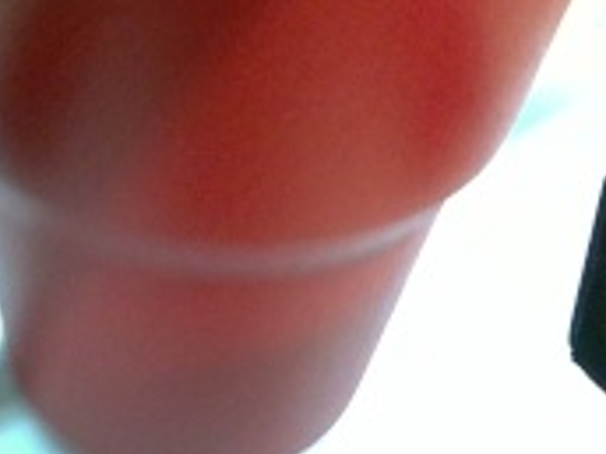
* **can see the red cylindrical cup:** Yes
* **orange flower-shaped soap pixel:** Can't see any orange flower-shaped soap
